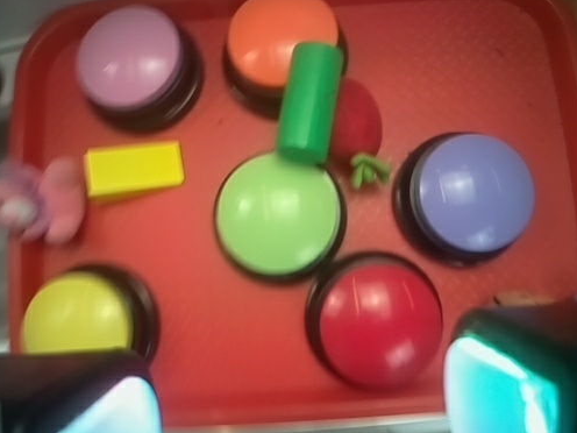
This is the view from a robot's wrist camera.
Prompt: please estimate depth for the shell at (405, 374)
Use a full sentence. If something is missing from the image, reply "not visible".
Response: not visible

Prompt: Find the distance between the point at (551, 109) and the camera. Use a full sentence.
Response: The distance between the lens and the point at (551, 109) is 261 mm.

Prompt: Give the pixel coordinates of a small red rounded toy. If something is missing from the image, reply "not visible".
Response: (355, 118)

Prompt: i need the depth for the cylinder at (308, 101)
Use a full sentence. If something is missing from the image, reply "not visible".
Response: In camera coordinates, the cylinder at (308, 101) has a depth of 205 mm.

